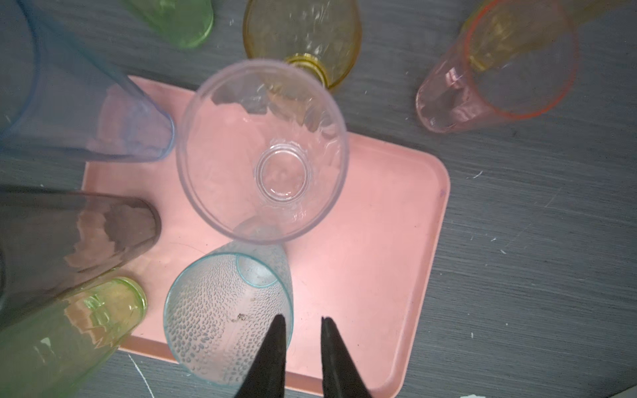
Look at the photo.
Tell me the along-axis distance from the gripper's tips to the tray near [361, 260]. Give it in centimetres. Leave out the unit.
13.5
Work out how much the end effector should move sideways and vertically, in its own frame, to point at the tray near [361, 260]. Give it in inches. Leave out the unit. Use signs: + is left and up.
-2.6, -3.3
